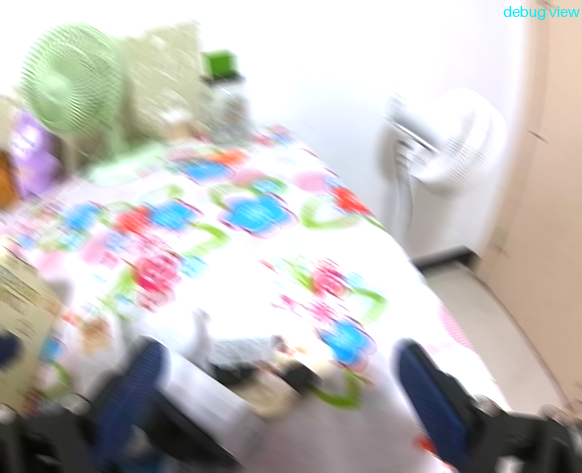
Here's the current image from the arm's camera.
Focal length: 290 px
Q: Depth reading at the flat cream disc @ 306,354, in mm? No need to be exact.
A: 183 millimetres.
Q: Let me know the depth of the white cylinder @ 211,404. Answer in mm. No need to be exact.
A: 122 millimetres.
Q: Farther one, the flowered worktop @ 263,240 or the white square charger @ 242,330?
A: The flowered worktop.
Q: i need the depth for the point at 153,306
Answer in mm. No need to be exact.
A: 230 millimetres.
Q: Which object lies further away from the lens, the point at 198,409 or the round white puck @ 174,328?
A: The round white puck @ 174,328.
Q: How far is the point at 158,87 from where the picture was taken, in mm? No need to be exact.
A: 552 millimetres.
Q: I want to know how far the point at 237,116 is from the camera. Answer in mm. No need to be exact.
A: 513 millimetres.
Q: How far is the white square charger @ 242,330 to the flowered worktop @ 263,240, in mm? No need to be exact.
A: 143 millimetres.
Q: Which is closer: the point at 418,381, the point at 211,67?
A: The point at 418,381.
